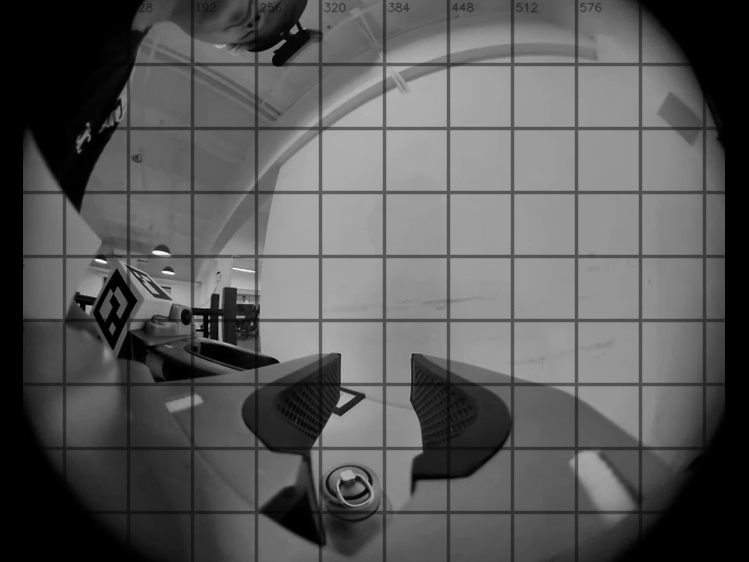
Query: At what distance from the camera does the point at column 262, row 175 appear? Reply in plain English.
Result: 1.074 meters or so.
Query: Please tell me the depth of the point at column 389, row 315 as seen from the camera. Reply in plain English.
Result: About 0.425 meters.
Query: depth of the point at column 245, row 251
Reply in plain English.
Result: Somewhere near 3.554 meters.
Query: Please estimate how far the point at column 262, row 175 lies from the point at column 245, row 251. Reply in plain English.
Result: They're about 3.442 meters apart.
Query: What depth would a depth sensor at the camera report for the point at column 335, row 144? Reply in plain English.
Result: It's about 0.679 meters away.
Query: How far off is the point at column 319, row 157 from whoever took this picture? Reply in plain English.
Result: 0.726 meters or so.
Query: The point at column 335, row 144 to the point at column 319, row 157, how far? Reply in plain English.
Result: The distance is about 0.107 meters.
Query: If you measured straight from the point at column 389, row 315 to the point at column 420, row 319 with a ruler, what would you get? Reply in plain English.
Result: About 0.082 meters apart.
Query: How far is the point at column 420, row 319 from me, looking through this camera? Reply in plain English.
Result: Looks like 0.382 meters.
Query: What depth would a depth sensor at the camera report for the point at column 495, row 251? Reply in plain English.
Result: 0.314 meters.
